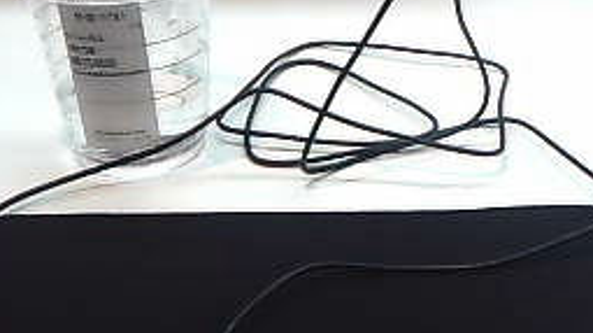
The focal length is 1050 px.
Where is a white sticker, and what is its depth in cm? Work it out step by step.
Pixel: (103, 33)
Endpoints: (73, 81), (147, 68)
Size in pixels = sqrt((147 - 73)^2 + (81 - 68)^2) = 75 px
Physical size: about 3.1 cm
Depth = focal length * physical size / size in pixels = 1050 * 3.1 / 75 = 43.4 cm
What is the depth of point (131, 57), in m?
0.434
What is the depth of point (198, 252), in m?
0.406
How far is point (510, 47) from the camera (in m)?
0.597
